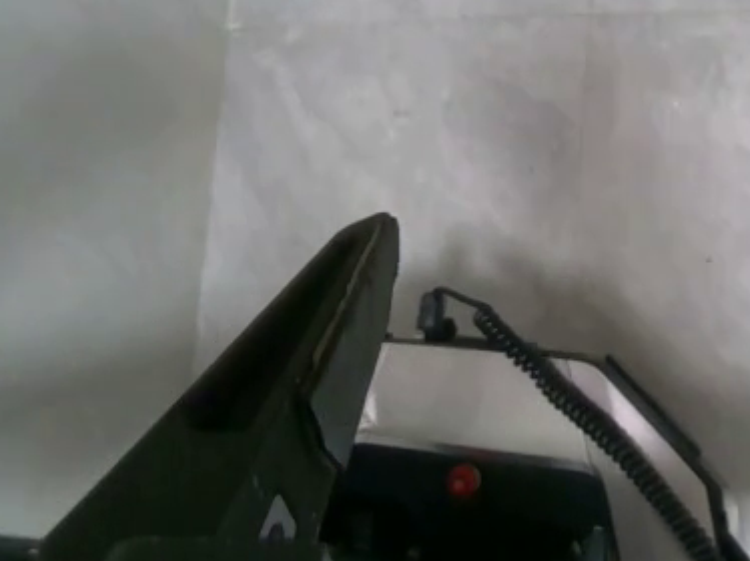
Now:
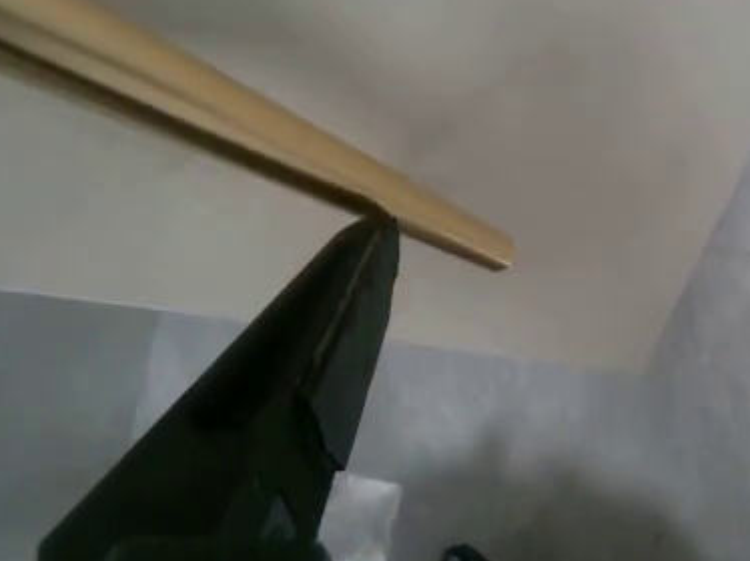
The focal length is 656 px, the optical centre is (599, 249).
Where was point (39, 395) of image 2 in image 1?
[122, 193]
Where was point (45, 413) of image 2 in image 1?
[130, 210]
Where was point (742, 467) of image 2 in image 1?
out of view
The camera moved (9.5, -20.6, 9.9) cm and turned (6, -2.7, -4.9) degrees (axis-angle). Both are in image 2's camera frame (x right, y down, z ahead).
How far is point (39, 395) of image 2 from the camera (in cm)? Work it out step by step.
In image 1: (122, 193)
Lens distortion: too large to triangulate
Depth ≈ 75.6 cm
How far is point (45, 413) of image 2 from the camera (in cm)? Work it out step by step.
In image 1: (130, 210)
Lens distortion: too large to triangulate
Depth ≈ 76.3 cm
